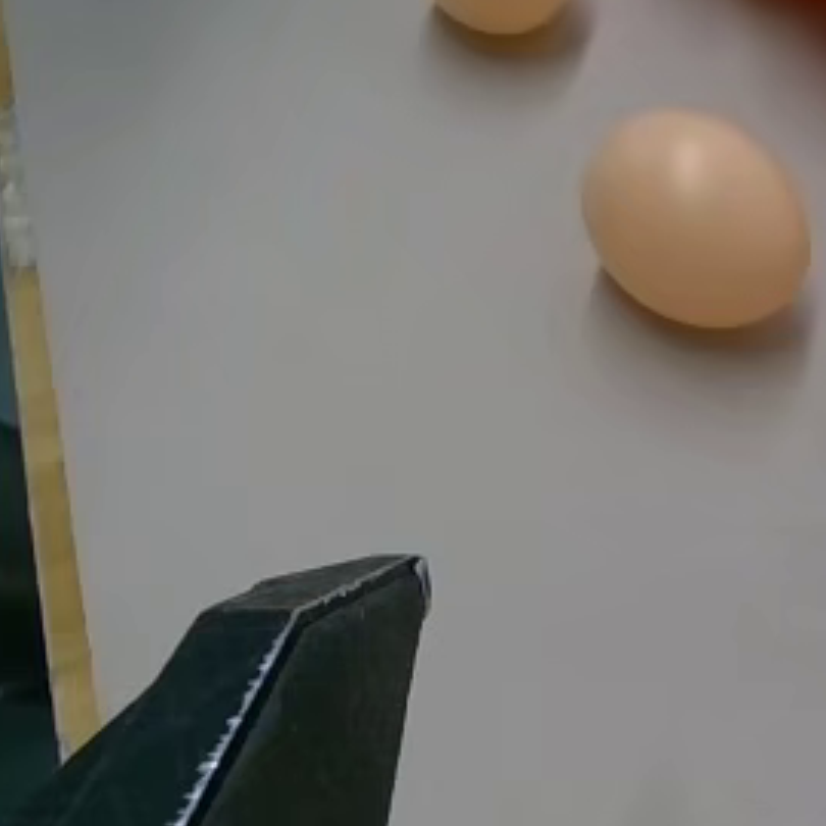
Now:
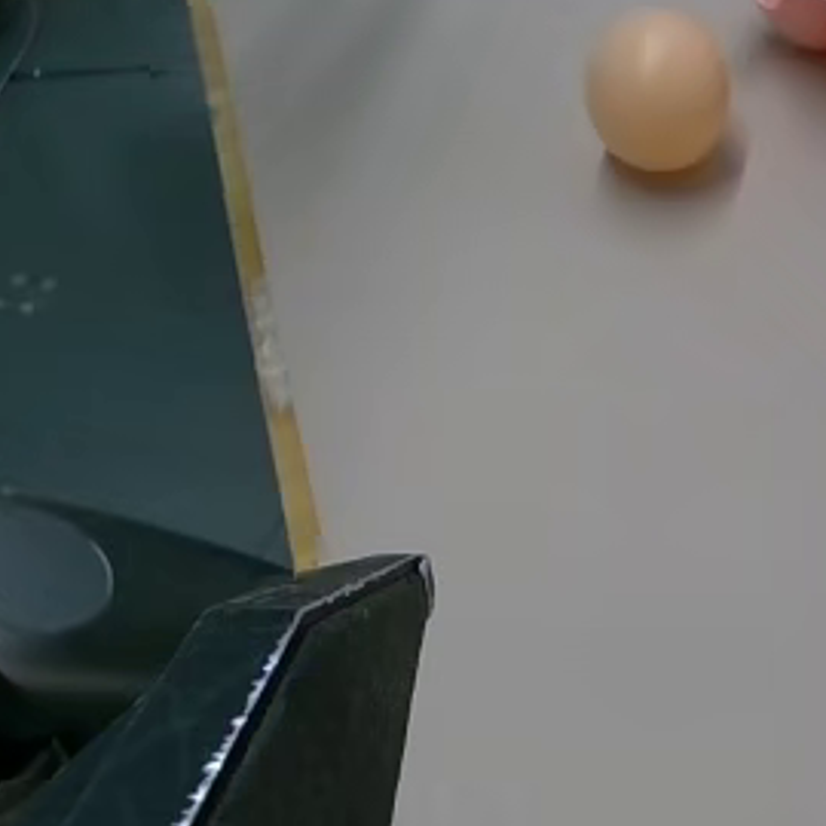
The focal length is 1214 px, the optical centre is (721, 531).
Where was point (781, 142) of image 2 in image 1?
[634, 16]
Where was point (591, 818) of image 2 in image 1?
hidden
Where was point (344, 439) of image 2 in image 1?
[99, 310]
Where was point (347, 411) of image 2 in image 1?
[106, 278]
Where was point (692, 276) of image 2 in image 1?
[522, 158]
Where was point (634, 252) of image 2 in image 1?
[459, 124]
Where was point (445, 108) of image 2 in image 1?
out of view
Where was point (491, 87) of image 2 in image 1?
out of view
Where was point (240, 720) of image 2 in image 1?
on the gripper
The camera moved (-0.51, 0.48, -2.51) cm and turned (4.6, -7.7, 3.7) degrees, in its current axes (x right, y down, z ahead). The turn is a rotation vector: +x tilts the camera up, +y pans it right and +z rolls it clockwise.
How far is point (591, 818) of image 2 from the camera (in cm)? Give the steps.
In image 1: hidden, so can't triangulate
Depth ~ 22.2 cm
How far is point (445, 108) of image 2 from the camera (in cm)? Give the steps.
In image 1: out of view, so can't triangulate
Depth ~ 36.8 cm
